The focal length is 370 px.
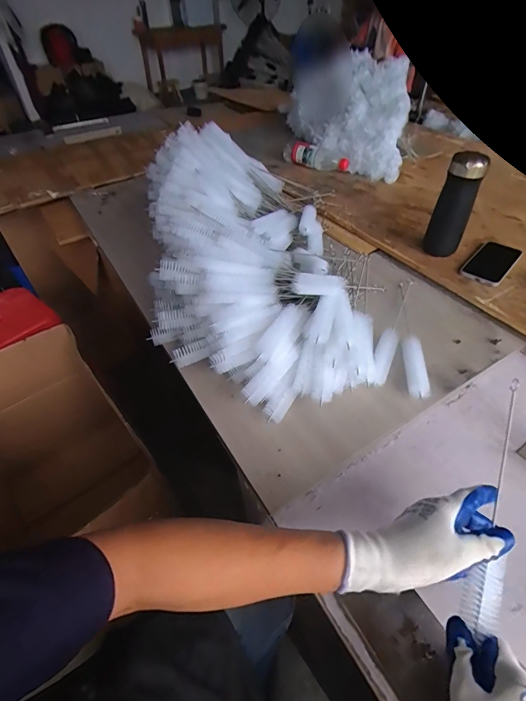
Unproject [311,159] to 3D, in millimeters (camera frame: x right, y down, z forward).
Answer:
(158, -619, 1214)

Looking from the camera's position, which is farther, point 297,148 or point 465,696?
point 297,148

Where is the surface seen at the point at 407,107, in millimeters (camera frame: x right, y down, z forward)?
(417, -701, 1079)

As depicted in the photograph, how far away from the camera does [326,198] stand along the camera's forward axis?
3.350 ft

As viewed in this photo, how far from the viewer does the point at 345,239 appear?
3.190 feet

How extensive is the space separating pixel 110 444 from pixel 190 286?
0.94 metres

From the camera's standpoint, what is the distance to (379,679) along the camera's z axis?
0.38 m

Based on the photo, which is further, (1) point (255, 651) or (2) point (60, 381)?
(2) point (60, 381)

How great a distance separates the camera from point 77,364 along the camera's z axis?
1190mm

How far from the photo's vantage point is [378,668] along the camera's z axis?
38.8cm

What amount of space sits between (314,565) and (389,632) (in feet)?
0.47

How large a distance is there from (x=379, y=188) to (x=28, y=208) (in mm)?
1131

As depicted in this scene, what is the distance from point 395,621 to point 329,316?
1.323 feet

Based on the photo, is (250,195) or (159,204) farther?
(250,195)

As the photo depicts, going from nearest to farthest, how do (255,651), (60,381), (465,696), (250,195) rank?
1. (465,696)
2. (255,651)
3. (250,195)
4. (60,381)

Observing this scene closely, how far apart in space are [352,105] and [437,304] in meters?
0.77

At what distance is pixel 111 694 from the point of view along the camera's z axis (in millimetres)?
410

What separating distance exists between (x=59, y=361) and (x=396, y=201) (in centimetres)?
111.6

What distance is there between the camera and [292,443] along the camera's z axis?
21.54 inches

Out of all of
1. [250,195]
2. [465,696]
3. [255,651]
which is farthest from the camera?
[250,195]

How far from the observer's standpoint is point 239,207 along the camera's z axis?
800 mm

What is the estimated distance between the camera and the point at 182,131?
2.364 feet

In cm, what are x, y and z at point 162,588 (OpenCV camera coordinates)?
(-8.8, 20.9, 32.8)
